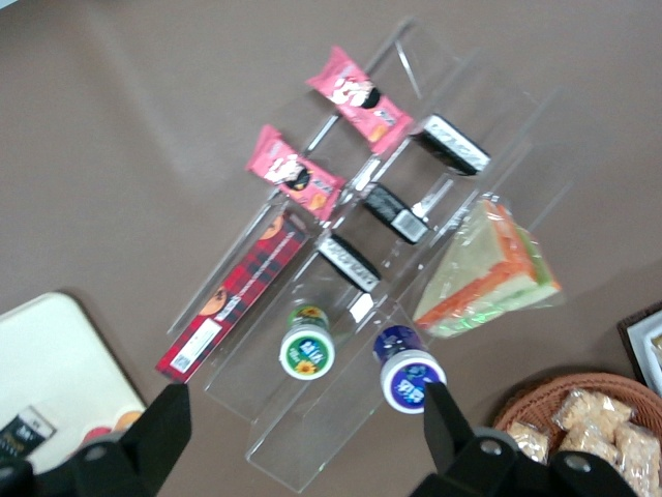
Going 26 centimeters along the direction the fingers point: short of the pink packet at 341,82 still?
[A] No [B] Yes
[B] Yes
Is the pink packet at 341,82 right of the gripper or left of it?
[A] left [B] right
[B] right
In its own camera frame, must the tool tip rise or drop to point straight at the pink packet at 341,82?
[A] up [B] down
[A] up
